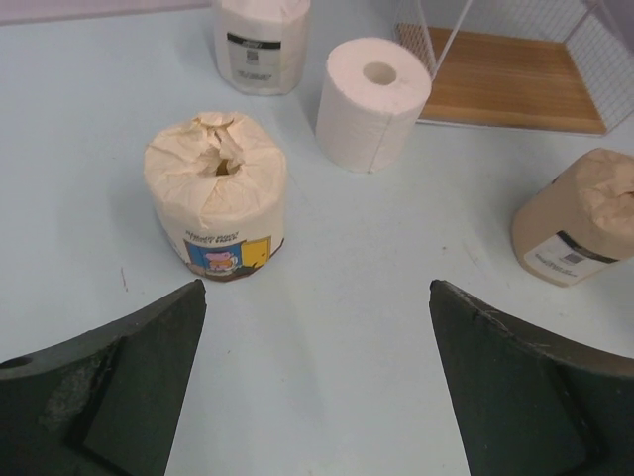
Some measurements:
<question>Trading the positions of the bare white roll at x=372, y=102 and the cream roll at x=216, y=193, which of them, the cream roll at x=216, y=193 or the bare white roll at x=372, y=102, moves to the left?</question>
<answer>the bare white roll</answer>
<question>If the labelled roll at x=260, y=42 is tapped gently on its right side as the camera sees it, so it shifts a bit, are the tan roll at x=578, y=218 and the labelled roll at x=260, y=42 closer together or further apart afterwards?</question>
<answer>further apart</answer>
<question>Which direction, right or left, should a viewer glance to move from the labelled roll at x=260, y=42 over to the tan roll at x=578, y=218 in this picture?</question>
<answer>right</answer>
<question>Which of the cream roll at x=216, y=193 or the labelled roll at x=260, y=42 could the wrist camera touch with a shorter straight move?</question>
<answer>the cream roll</answer>
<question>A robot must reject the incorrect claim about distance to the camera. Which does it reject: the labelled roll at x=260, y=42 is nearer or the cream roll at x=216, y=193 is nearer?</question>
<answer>the labelled roll is nearer</answer>
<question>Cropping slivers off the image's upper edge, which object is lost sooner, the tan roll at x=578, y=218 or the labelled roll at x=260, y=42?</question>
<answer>the labelled roll</answer>
